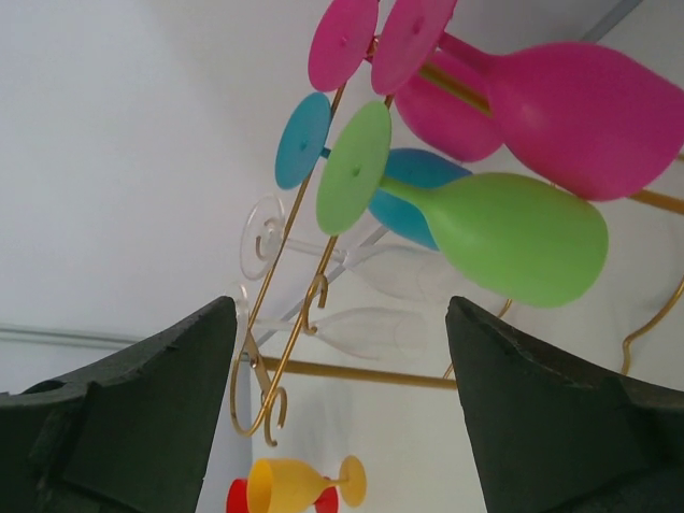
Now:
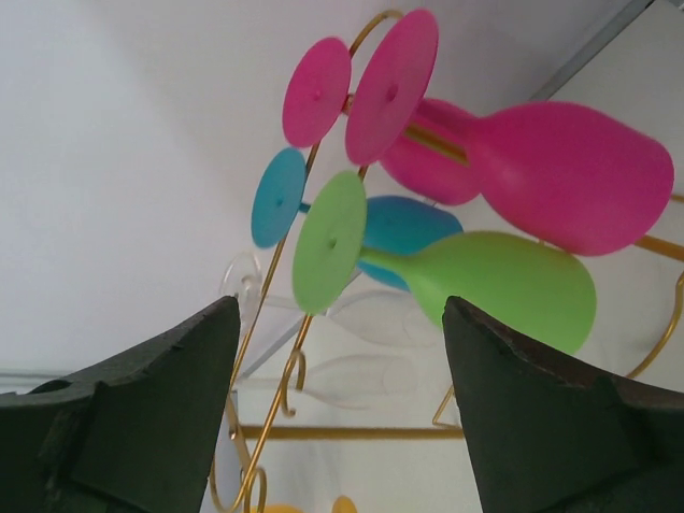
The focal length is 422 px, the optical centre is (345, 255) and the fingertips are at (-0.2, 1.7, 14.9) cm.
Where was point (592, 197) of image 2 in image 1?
[607, 138]
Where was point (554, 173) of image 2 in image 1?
[571, 112]
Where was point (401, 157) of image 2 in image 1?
[421, 107]
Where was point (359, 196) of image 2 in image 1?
[385, 123]
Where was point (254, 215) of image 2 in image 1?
[278, 160]
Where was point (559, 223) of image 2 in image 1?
[574, 165]
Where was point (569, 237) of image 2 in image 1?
[582, 180]
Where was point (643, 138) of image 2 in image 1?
[664, 82]
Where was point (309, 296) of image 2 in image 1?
[331, 220]
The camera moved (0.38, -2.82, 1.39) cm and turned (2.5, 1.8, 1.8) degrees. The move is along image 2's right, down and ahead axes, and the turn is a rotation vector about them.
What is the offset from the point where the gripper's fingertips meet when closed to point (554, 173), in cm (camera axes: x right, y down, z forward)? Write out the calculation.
Same point in image 1: (571, 112)
Lens distortion: small
Corrected for the turn = (571, 112) rotated by (-2.5, -1.8, -1.8) degrees = (547, 128)
Disparity in y = 128 - 173 = -45 px
Pixels from centre = 128 - 255 = -127 px
Depth = (focal length * move down - pixels from centre * move ahead) / disparity = (422 * (-2.82) - (-127) * 1.39) / (-45) = (-1190.04 - (-176.53)) / (-45) = -1013.51 / (-45) = 22.5 cm
Right of the camera = (x - centre x) * depth / focal length = (554 - 345) * 22.5 / 422 = 11.1 cm
Down from the camera = (y - centre y) * depth / focal length = (173 - 255) * 22.5 / 422 = -4.4 cm
Offset = (right, down, depth) - fingertips = (11.1, -4.4, 22.5) - (-0.2, 1.7, 14.9) = (11.3, -6.1, 7.6) cm
Between the fingers? no
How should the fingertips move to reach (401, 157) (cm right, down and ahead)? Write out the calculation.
Same point in image 1: (421, 107)
Lens distortion: small
Corrected for the turn = (421, 107) rotated by (-2.5, -1.8, -1.8) degrees = (402, 126)
Disparity in y = 126 - 157 = -31 px
Pixels from centre = 126 - 255 = -129 px
Depth = (focal length * move down - pixels from centre * move ahead) / disparity = (422 * (-2.82) - (-129) * 1.39) / (-31) = (-1190.04 - (-179.31)) / (-31) = -1010.73 / (-31) = 32.6 cm
Right of the camera = (x - centre x) * depth / focal length = (401 - 345) * 32.6 / 422 = 4.3 cm
Down from the camera = (y - centre y) * depth / focal length = (157 - 255) * 32.6 / 422 = -7.6 cm
Offset = (right, down, depth) - fingertips = (4.3, -7.6, 32.6) - (-0.2, 1.7, 14.9) = (4.5, -9.3, 17.7) cm
Between the fingers? no
